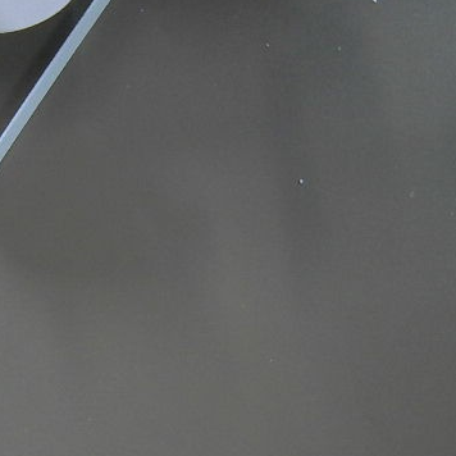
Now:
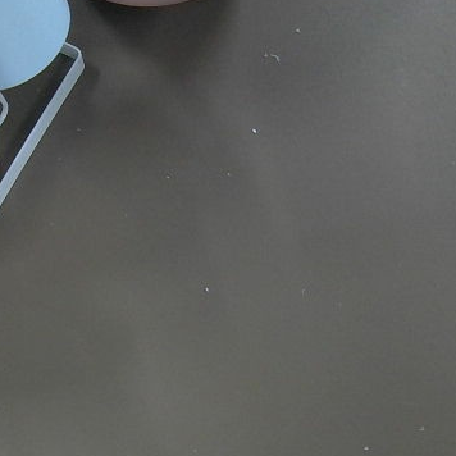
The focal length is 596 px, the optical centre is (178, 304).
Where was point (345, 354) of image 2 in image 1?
[451, 270]
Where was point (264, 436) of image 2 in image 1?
[350, 352]
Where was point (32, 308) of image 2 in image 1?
[99, 181]
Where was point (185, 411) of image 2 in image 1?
[263, 316]
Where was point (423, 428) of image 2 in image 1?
out of view
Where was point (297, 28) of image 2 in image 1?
out of view
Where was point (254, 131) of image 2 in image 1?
[374, 0]
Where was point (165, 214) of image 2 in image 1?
[261, 88]
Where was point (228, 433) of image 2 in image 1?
[310, 345]
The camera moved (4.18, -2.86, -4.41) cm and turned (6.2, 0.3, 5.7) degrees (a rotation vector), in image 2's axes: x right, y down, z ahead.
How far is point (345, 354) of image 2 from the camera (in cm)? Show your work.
In image 1: (451, 270)
Lens distortion: small
With the camera's turn undone = (451, 270) rotated by (-6.2, -0.3, -5.7) degrees = (445, 308)
Shift in x = 445 - 345 = 100 px
Pixels from centre = 445 - 178 = 267 px
Depth = (focal length × move right - pixels from centre × move ahead) / shift = (596 × 4.18 - 267 × (-4.41)) / 100 = (2491.28 - (-1177.47)) / 100 = 3668.75 / 100 = 36.7 cm
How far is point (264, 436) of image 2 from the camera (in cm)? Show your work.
In image 1: (350, 352)
Lens distortion: small
With the camera's turn undone = (350, 352) rotated by (-6.2, -0.3, -5.7) degrees = (356, 400)
Shift in x = 356 - 264 = 92 px
Pixels from centre = 356 - 178 = 178 px
Depth = (focal length × move right - pixels from centre × move ahead) / shift = (596 × 4.18 - 178 × (-4.41)) / 92 = (2491.28 - (-784.98)) / 92 = 3276.26 / 92 = 35.6 cm
